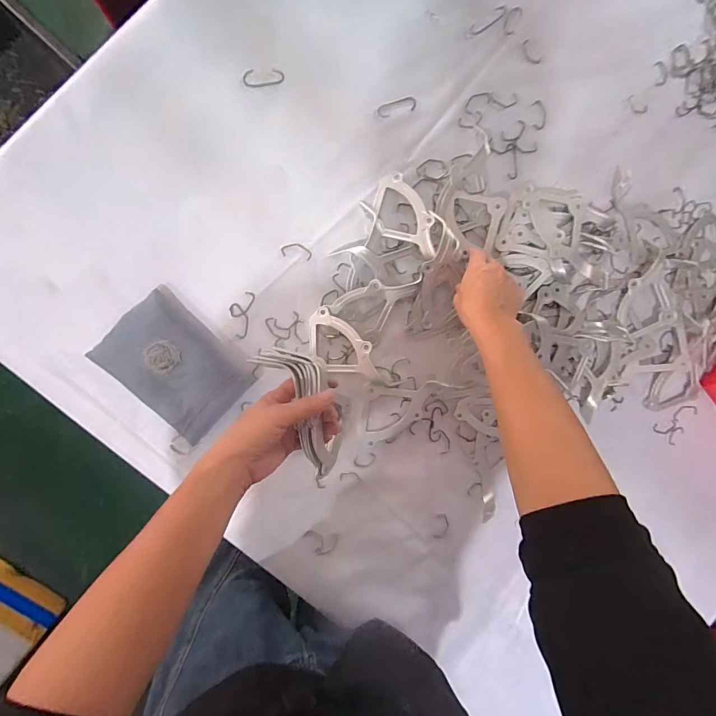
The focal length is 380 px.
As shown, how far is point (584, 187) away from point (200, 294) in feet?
1.84

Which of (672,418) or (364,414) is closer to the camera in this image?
(364,414)

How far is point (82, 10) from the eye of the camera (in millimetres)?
1020

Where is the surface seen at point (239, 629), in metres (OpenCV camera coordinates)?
(-0.143, 0.328, 0.455)

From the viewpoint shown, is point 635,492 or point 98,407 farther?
point 635,492

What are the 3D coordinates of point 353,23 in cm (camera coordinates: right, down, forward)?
(-0.6, -41.6, 46.8)

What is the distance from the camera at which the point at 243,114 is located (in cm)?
48.3

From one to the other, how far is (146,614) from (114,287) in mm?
384

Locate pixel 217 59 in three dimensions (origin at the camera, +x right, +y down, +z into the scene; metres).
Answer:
(-0.175, -0.372, 0.469)

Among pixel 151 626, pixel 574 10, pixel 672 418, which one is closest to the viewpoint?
pixel 151 626

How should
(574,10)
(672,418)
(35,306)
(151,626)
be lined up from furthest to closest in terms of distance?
1. (672,418)
2. (574,10)
3. (35,306)
4. (151,626)

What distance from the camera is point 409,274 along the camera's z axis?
51.5cm

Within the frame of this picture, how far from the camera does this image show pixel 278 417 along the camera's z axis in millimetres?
339

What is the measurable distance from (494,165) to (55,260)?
0.58 m

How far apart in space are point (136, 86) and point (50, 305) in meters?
0.29

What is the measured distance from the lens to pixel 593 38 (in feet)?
1.73

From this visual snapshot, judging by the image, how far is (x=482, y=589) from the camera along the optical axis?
56.7 cm

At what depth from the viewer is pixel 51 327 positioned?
18.29 inches

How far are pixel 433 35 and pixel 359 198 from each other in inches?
9.05

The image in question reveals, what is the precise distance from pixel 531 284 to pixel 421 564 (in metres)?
0.43

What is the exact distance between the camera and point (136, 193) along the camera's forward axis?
48.2 centimetres

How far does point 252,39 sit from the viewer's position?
1.529 feet

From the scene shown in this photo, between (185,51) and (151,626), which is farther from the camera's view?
(185,51)
